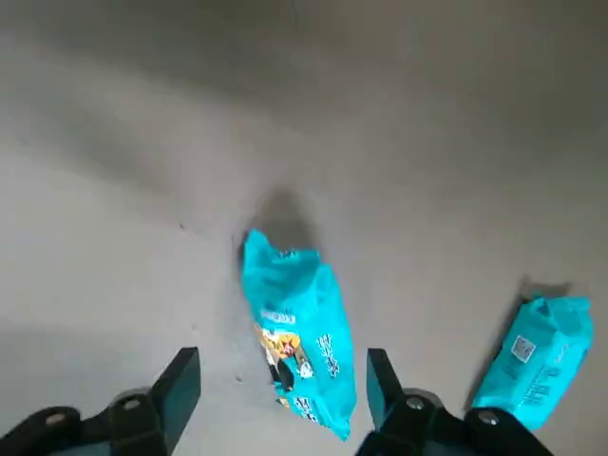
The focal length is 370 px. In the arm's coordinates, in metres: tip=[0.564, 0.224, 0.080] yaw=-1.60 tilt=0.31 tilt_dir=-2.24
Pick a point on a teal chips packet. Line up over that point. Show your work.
Teal chips packet: pixel (299, 345)
Where the gripper would land: (273, 322)
Gap right in the picture ≈ 0.013 m
Gap up in the picture ≈ -0.017 m
Picture right, in the arm's axes = (cos(yaw), sin(yaw)) = (cos(-1.60), sin(-1.60)) = (-0.029, -1.000)
Picture up, in the arm's axes = (-sin(yaw), cos(yaw)) = (1.000, -0.029)
Move = gap right · picture right + gap up · picture up = 0.013 · (-0.029, -1.000) + (-0.017) · (1.000, -0.029) = (-0.017, -0.013) m
New position = tip + move = (0.564, 0.224) + (-0.017, -0.013) = (0.547, 0.211) m
Distance to move = √((-0.017)² + (-0.013)²) = 0.021 m
Already lined up (within 0.02 m)? 0.021 ≥ 0.02, so no
